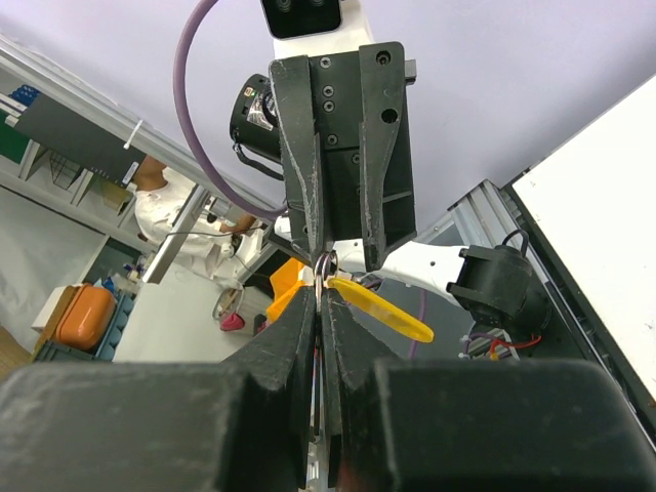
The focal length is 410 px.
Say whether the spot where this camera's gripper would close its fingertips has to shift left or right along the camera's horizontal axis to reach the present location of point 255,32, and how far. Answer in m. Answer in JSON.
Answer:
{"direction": "left", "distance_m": 0.094}

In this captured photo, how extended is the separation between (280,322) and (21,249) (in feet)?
9.87

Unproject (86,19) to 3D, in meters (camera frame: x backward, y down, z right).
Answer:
(-0.546, -0.308, -0.328)

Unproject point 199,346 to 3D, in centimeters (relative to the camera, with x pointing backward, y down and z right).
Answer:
(-260.8, 66.3, -82.0)

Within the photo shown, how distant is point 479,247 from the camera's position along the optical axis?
0.48 meters

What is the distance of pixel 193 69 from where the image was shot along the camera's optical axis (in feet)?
1.93

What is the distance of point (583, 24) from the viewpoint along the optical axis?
0.57 m

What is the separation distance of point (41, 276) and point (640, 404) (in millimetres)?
2907

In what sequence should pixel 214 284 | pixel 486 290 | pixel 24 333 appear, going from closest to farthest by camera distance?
pixel 486 290
pixel 24 333
pixel 214 284

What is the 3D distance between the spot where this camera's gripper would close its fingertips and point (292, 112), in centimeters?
10.1

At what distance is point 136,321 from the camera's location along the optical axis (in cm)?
244.2

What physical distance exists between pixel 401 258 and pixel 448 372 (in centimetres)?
51.2

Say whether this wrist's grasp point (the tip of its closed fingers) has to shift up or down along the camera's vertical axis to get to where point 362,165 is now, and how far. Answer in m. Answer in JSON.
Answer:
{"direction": "up", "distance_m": 0.054}

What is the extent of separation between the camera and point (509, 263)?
1.490 feet

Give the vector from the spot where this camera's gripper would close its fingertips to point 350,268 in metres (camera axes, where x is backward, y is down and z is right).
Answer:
(-0.446, 0.016, 0.038)

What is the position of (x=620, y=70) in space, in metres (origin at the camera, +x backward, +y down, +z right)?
(-0.609, -0.266, 0.450)

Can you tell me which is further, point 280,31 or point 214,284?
point 214,284

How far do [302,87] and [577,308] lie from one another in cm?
47.2

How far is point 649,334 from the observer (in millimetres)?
427

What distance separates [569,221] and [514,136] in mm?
191

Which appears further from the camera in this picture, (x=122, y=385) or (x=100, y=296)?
(x=100, y=296)

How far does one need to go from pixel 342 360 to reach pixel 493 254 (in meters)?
0.43

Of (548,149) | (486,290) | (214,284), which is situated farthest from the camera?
(214,284)

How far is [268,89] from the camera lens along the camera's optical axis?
305 mm

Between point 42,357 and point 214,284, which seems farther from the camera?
point 214,284

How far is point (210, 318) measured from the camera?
2.82 metres

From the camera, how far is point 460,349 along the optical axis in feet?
1.99
